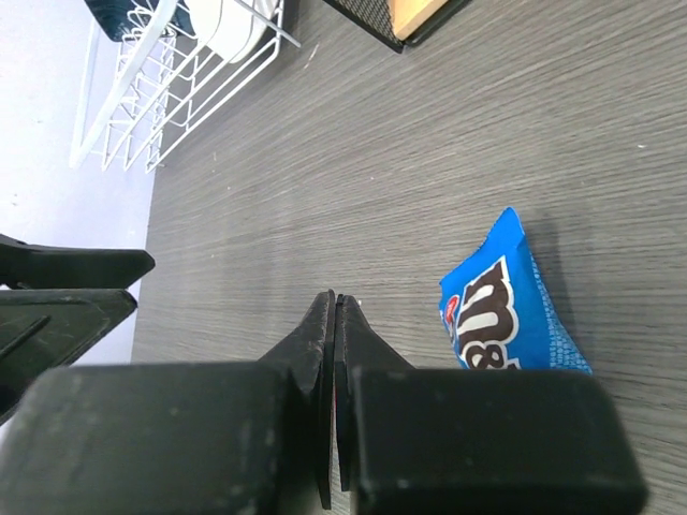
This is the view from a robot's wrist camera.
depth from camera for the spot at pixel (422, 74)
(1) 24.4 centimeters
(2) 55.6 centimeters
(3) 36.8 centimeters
1
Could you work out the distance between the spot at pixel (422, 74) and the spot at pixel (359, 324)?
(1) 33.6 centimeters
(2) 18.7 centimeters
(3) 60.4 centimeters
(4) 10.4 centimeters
2
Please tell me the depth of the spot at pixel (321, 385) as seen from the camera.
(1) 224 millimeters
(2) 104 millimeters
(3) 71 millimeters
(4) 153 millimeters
3
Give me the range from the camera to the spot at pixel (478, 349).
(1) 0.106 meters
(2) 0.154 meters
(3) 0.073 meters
2
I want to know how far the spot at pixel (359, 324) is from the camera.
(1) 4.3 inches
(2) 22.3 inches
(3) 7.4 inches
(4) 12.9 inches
1
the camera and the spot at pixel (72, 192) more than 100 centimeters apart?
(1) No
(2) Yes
1
